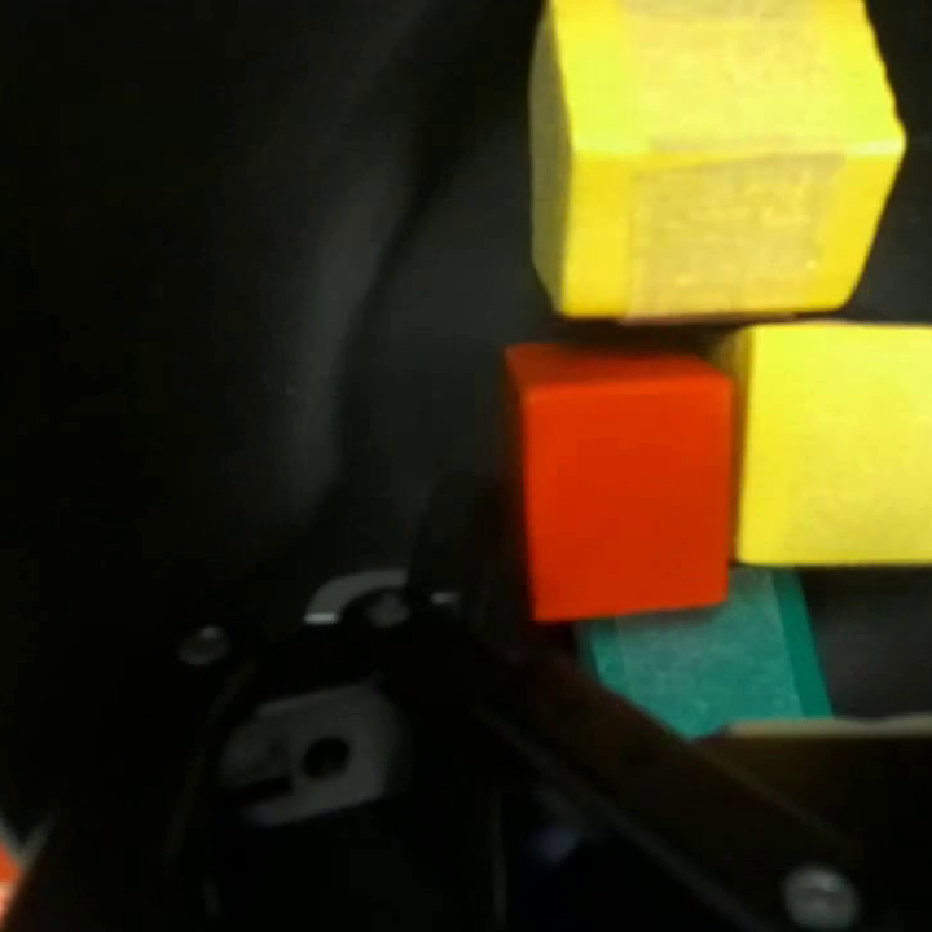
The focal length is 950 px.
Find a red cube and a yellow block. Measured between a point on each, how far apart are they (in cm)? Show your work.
Red cube: pixel (628, 487), depth ~ 12.9 cm
Yellow block: pixel (880, 445), depth ~ 13.2 cm
Difference in the image plane ~ 3.6 cm
Depth difference = 13.2 - 12.9 = 0.3 cm
Total distance = sqrt(difference in the image plane**2 + depth difference**2) = sqrt(3.6**2 + 0.3**2) = 3.6 cm
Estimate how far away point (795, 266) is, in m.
0.120
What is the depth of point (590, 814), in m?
0.081
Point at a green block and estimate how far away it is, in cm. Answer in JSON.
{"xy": [722, 662], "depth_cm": 14.1}
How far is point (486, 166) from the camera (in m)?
0.140
